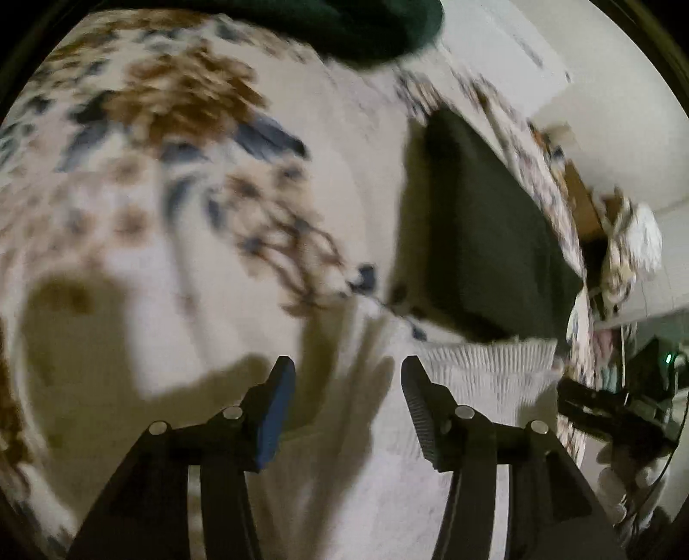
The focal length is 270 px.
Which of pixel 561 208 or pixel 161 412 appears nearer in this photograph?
pixel 161 412

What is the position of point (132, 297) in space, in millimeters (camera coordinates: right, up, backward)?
(-108, -3, -102)

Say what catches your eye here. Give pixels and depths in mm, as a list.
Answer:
- small white ribbed knit garment (482, 374): 179 mm
- floral bedspread (128, 194): 107 mm

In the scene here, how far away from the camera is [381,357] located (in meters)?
0.151

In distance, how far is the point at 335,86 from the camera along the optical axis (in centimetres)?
21.5

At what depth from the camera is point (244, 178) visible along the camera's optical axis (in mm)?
147

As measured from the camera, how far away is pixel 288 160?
16.6cm

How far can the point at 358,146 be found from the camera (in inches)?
8.09

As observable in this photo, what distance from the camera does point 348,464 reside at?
12.2cm

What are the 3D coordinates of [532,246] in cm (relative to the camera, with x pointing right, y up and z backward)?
(22.8, 5.6, -25.9)

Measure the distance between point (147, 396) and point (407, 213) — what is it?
0.224m

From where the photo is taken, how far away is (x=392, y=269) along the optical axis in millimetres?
189

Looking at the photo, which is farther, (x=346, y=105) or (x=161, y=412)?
(x=346, y=105)

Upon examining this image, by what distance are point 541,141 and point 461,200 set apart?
1.556m

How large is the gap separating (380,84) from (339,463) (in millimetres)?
386

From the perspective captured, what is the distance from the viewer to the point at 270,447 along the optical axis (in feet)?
0.234

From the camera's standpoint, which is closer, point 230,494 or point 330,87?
point 230,494

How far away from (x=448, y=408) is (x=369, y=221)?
145mm
